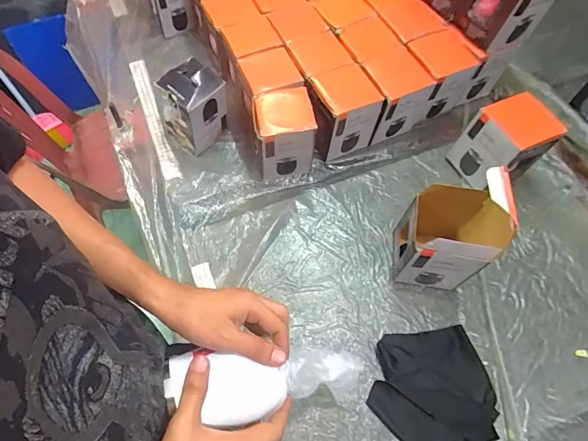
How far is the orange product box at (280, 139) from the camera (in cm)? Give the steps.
Edge pixels: (285, 89), (285, 178)
Actual size ≈ 15.2 cm
Apparent size = 178 − 89 = 89 px
Focal length ≈ 400 px
Depth = focal length × actual size ÷ apparent size = 400 × 15.2 ÷ 89 = 68.3 cm
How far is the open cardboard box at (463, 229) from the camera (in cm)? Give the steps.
Edge pixels: (394, 229), (518, 229)
Actual size ≈ 16.8 cm
Apparent size = 518 − 394 = 124 px
Depth = focal length × actual size ÷ apparent size = 400 × 16.8 ÷ 124 = 54.2 cm
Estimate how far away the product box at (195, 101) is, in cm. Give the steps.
Edge pixels: (194, 57), (194, 155)
Actual size ≈ 17.6 cm
Apparent size = 155 − 57 = 98 px
Depth = focal length × actual size ÷ apparent size = 400 × 17.6 ÷ 98 = 71.8 cm
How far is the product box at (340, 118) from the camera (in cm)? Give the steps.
Edge pixels: (330, 70), (359, 149)
Actual size ≈ 14.8 cm
Apparent size = √((359 − 330)² + (149 − 70)²) = 84 px
Depth = focal length × actual size ÷ apparent size = 400 × 14.8 ÷ 84 = 70.5 cm
